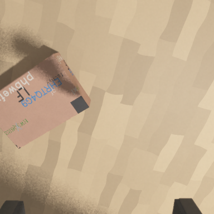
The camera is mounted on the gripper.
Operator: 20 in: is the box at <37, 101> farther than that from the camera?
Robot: No.
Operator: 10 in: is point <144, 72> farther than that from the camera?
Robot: No.
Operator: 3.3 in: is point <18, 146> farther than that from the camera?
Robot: Yes.
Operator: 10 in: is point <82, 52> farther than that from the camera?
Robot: No.
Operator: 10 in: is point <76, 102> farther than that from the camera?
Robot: No.
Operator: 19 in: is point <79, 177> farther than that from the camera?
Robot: No.
